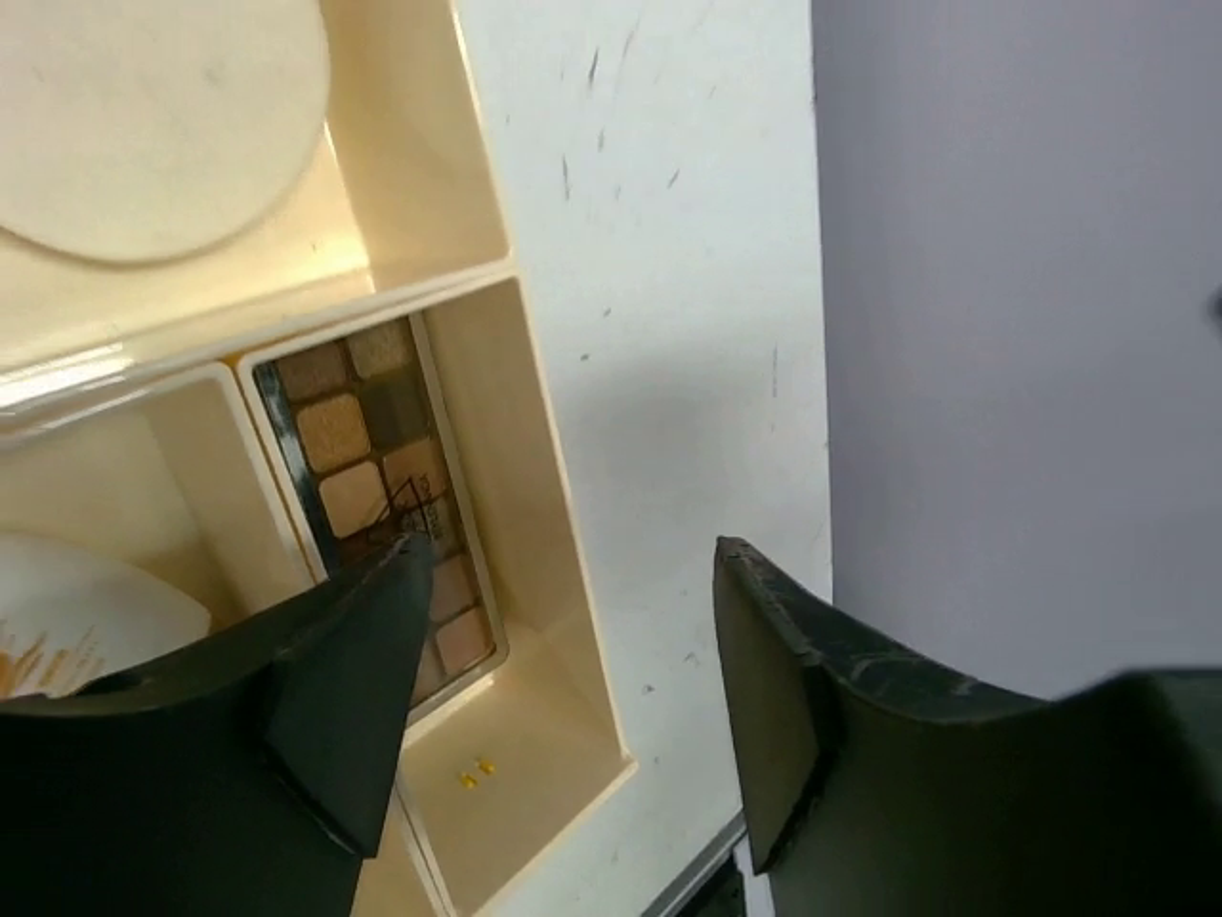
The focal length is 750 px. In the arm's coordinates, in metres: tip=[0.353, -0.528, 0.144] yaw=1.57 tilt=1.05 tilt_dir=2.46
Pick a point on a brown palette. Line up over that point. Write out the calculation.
Brown palette: at (373, 459)
Where the gripper would land: (332, 491)
Error right in the image ≈ 0.013 m
Error up in the image ≈ 0.008 m
Image right, in the arm's axes = (cos(yaw), sin(yaw)) = (cos(1.57), sin(1.57)) = (0.001, 1.000)
Image up, in the arm's axes = (-sin(yaw), cos(yaw)) = (-1.000, 0.001)
Move = error right * image right + error up * image up = 0.013 * (0.001, 1.000) + 0.008 * (-1.000, 0.001) = (-0.008, 0.013) m
New position = tip + move = (0.353, -0.528) + (-0.008, 0.013) = (0.345, -0.515) m
Length of the move = sqrt((-0.008)^2 + 0.013^2) = 0.015 m
Lined up already (within 0.02 m)? 0.015 < 0.02, so yes
